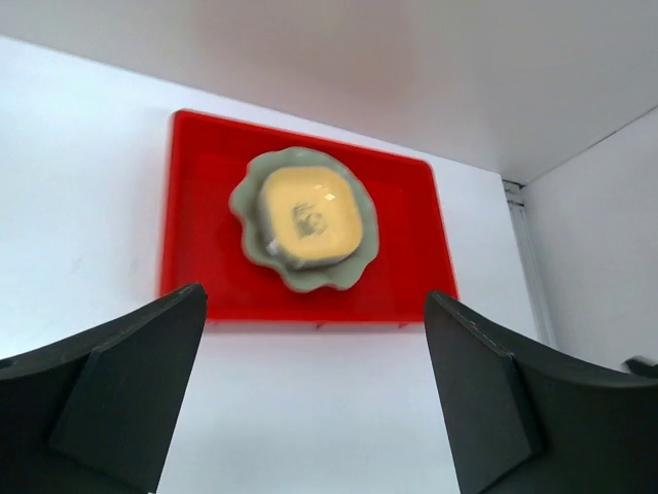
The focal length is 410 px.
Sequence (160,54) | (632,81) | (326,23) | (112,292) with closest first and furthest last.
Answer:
(112,292) → (326,23) → (160,54) → (632,81)

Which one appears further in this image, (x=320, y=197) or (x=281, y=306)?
(x=320, y=197)

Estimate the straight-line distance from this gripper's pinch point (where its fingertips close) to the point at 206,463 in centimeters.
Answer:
42.2

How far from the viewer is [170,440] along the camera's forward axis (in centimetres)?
12.2

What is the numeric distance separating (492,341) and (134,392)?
0.285 ft

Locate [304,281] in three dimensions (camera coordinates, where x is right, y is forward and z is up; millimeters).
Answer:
(-33, 551, -42)

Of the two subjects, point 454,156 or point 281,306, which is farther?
point 454,156

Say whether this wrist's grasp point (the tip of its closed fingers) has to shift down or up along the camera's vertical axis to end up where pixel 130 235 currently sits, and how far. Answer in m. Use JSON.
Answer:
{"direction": "up", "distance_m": 0.037}

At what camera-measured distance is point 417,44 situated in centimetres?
58.8

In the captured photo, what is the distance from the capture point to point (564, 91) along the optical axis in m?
0.68

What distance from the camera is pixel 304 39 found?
575 millimetres

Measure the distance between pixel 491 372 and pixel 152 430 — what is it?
0.292 ft

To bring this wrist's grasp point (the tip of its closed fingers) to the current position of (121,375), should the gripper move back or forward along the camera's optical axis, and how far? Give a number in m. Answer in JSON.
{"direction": "back", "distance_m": 0.057}

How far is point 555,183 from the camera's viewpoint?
0.90 m

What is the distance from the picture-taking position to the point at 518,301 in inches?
31.48

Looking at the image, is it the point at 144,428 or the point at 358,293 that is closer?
the point at 144,428

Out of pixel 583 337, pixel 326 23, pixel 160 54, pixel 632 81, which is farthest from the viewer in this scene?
pixel 583 337

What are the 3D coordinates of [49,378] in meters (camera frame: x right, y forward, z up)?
(-0.048, 0.069, -0.022)

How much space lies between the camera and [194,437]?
0.48 metres

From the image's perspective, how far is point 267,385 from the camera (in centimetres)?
53.5

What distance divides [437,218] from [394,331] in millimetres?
200

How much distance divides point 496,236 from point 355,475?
549 millimetres

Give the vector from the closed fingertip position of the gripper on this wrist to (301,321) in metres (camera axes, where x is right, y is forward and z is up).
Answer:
(-0.029, 0.365, -0.073)

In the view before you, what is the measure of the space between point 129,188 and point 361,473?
50.2 centimetres

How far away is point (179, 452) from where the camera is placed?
0.46m

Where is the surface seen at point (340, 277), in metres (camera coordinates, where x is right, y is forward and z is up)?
(0.017, 0.579, -0.038)

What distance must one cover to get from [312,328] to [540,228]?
63.2 centimetres
